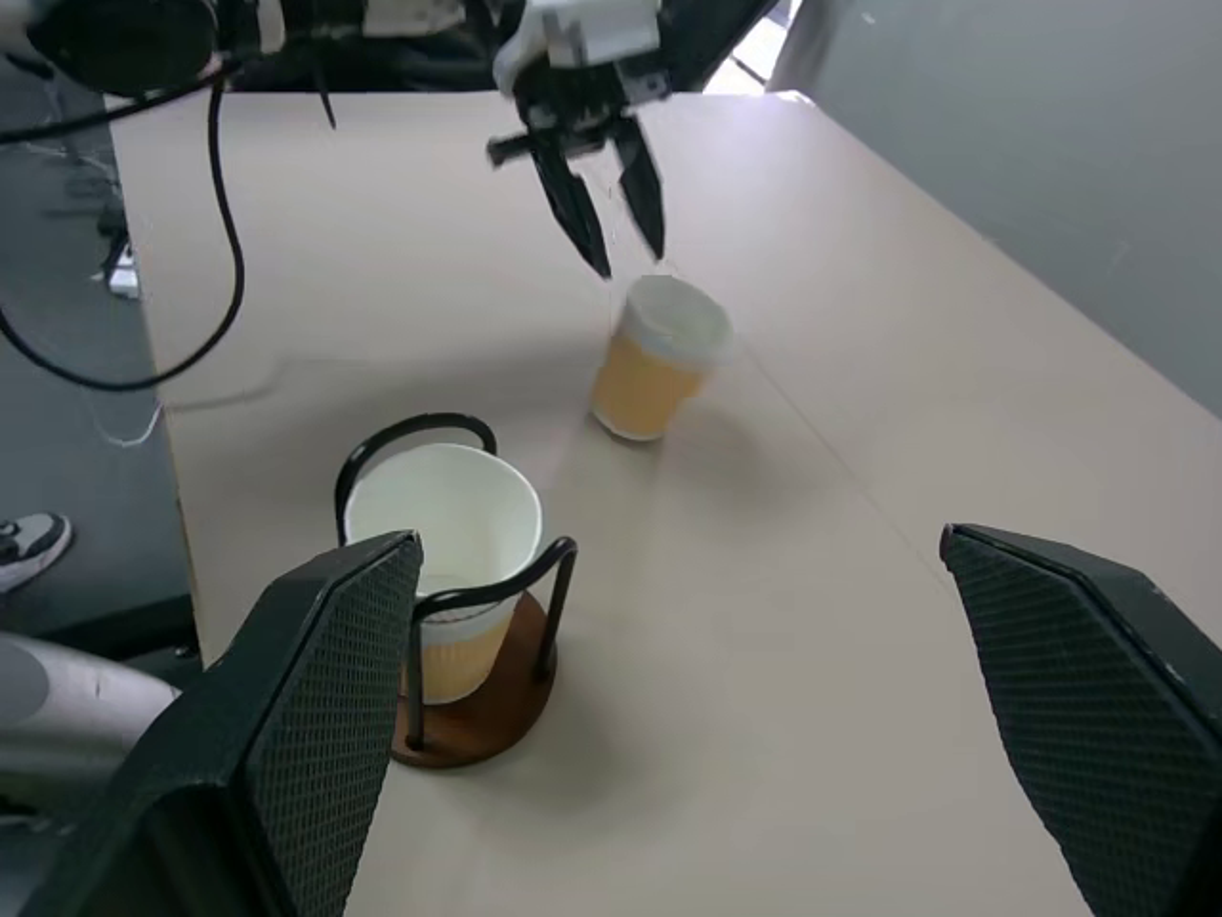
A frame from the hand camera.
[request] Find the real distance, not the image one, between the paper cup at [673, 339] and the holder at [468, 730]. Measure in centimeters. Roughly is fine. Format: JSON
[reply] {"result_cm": 23}
